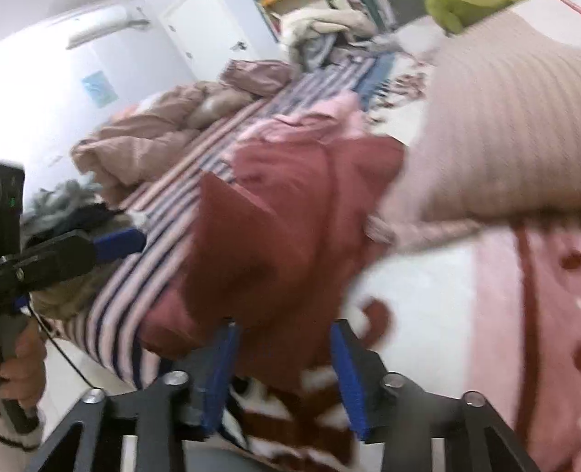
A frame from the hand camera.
Operator: What margin of depth does the spot at pixel [224, 47] have over the spot at pixel [273, 422]? Tell me briefly.
Robot: 273.0 centimetres behind.
Operator: i need the depth for the spot at pixel [392, 164]
Answer in a sentence.
Robot: It's roughly 25.5 centimetres from the lens.
Operator: Compute the depth of the spot at pixel [334, 175] in camera coordinates. Tell me briefly.
Robot: Looks like 26.1 centimetres.
Operator: From where this photo was taken, how far away is the spot at pixel [111, 349]? Answer in a sentence.
Robot: That's 28.9 centimetres.
